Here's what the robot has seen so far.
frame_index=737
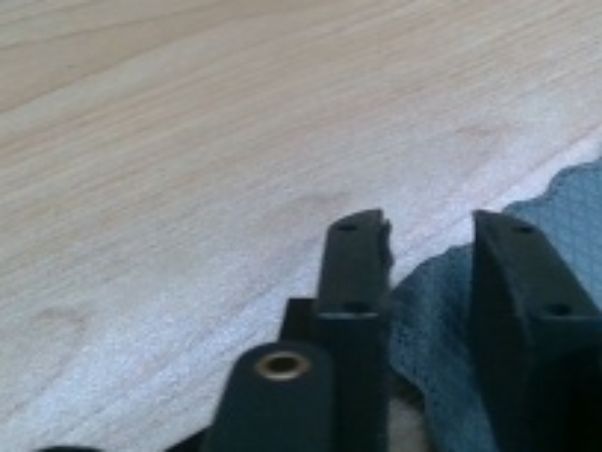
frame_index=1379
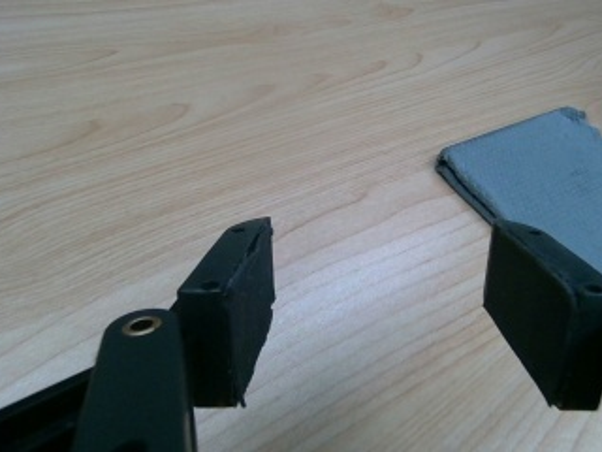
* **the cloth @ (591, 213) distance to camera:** 194 mm
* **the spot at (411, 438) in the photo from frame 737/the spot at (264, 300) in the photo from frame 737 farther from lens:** The spot at (264, 300) in the photo from frame 737
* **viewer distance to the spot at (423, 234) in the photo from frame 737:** 118 mm
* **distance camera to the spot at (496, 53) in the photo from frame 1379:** 298 mm
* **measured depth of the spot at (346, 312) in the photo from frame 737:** 74 mm
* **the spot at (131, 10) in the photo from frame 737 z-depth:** 148 mm
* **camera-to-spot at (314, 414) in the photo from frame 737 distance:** 62 mm
